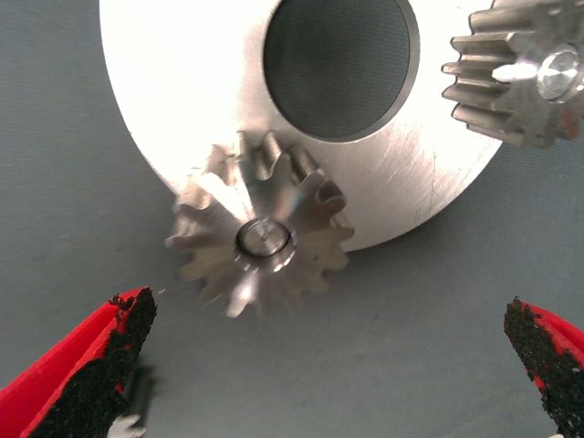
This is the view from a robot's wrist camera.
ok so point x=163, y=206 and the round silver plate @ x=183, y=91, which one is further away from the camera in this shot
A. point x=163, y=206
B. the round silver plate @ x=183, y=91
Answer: A.
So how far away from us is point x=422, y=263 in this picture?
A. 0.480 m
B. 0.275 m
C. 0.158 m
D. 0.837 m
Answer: C.
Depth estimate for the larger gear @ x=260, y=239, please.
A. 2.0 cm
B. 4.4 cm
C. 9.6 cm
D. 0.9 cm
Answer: C.
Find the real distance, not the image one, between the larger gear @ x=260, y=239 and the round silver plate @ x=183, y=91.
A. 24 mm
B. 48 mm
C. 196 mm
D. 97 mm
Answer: B.
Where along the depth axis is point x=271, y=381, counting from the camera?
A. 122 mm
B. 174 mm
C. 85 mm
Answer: B.
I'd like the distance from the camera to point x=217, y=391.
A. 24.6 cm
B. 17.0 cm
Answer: B.
